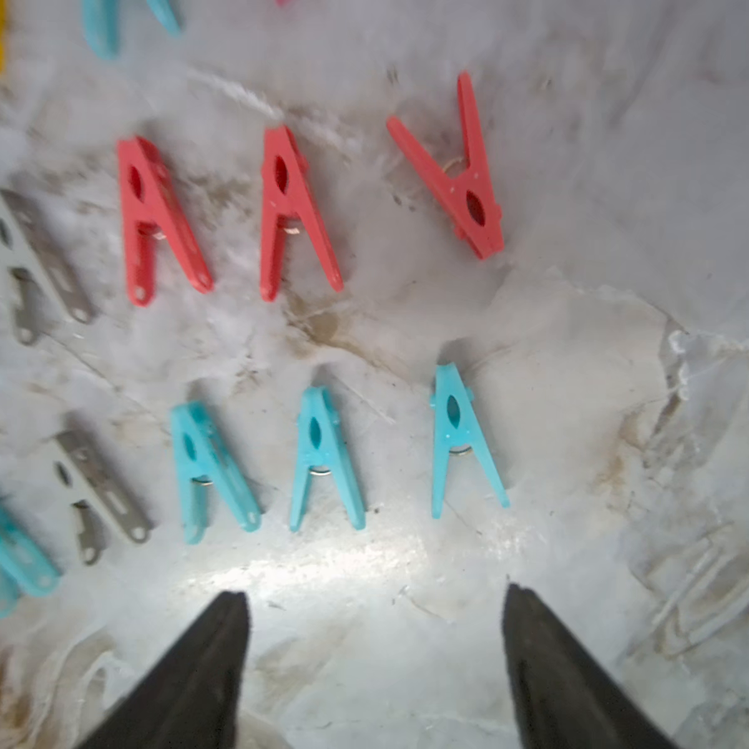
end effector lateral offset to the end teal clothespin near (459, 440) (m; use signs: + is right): 0.029
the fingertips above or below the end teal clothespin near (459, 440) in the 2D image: below
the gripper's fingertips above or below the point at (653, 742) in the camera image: above
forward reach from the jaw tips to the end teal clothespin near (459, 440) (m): 0.067
